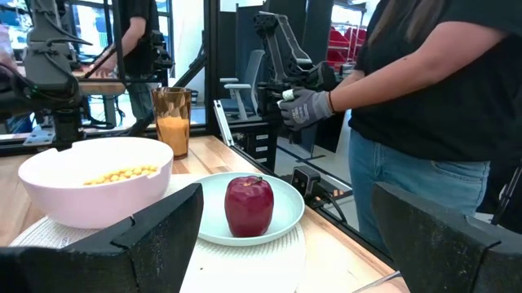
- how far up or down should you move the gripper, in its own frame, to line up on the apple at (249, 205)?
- 0.120 metres down.
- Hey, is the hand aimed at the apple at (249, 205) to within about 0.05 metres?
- No.
